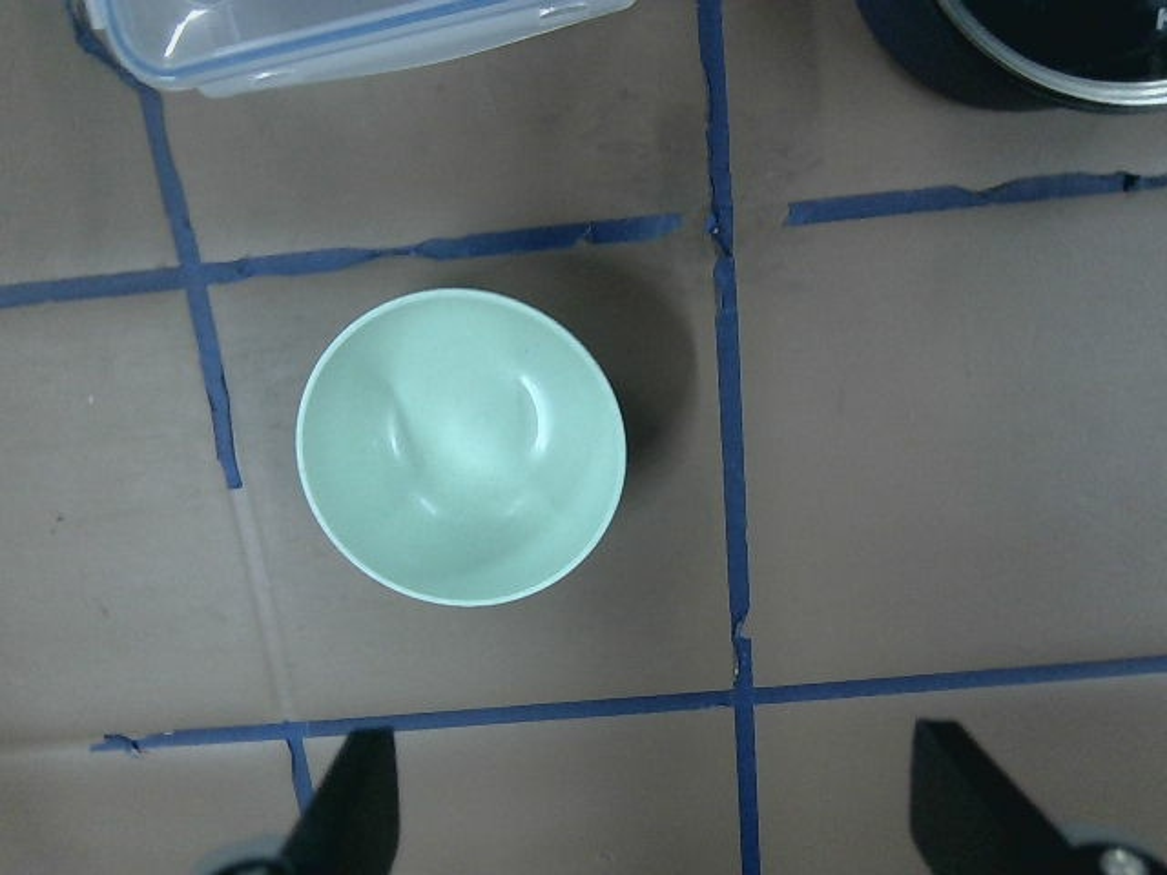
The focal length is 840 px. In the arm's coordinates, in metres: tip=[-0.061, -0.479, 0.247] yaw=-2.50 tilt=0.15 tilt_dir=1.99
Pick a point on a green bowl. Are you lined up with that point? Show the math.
Green bowl: pixel (460, 427)
Going straight down, the gripper lands at: (630, 440)
Offset right in the picture ~ -0.079 m
Offset up in the picture ~ 0.008 m
Picture right, in the arm's axes = (cos(yaw), sin(yaw)) = (cos(-2.50), sin(-2.50)) = (-0.801, -0.598)
Picture up, in the arm's axes = (-sin(yaw), cos(yaw)) = (0.598, -0.801)
Move = offset right * picture right + offset up * picture up = -0.079 * (-0.801, -0.598) + 0.008 * (0.598, -0.801) = (0.068, 0.041) m
Goal = tip + move = (-0.061, -0.479) + (0.068, 0.041) = (0.007, -0.438) m
Distance to move = sqrt(0.068**2 + 0.041**2) = 0.079 m
Lined up (within 0.02 m)? 0.079 >= 0.02, so no
